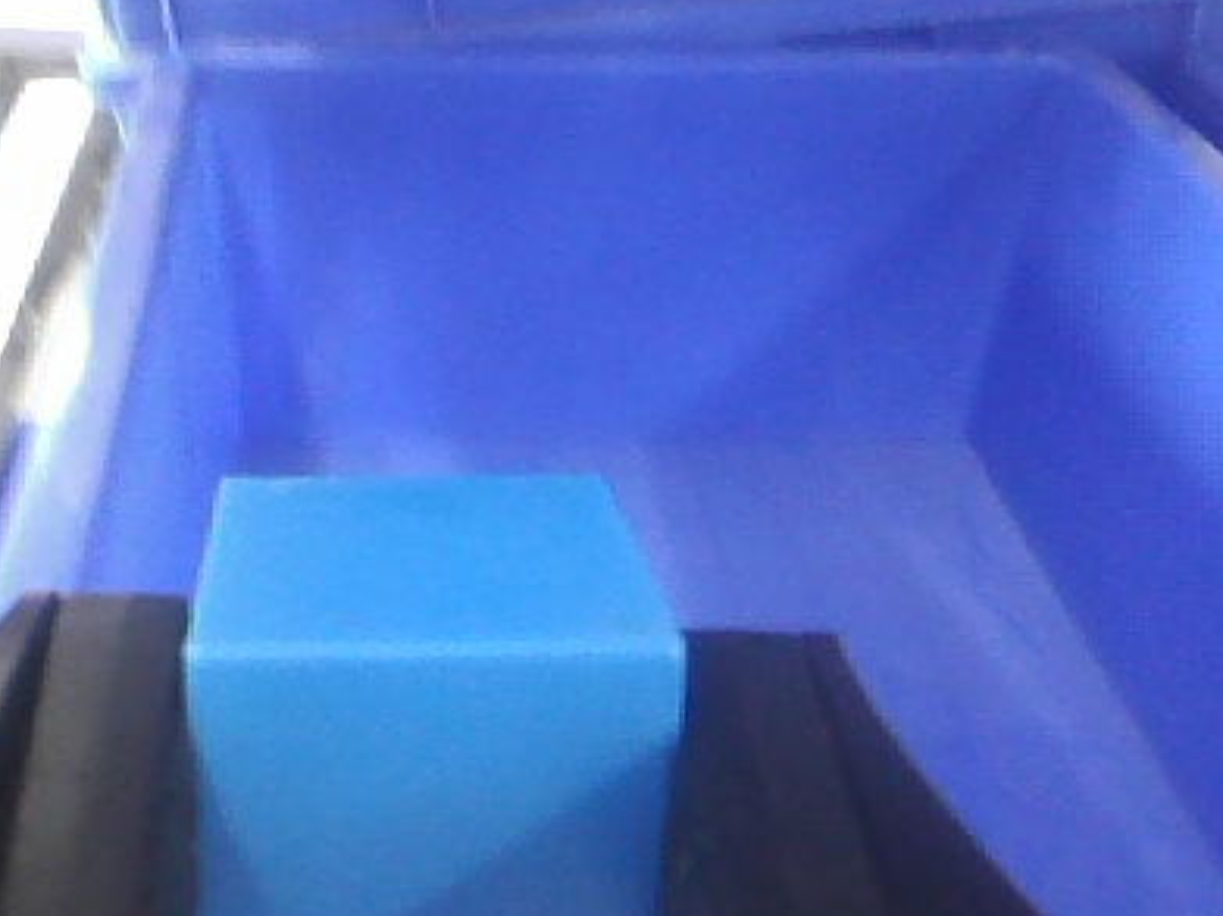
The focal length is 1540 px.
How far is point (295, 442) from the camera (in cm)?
63.3
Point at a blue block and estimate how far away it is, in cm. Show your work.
Position in the image: (436, 664)
Edges: (203, 775), (669, 765)
Size in pixels = √((669 - 203)² + (775 - 765)²) = 466 px
Real size ≈ 3.2 cm
Distance = focal length × real size / size in pixels = 1540 × 3.2 / 466 = 10.6 cm
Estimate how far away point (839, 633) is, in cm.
54.6
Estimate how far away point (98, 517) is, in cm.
34.1
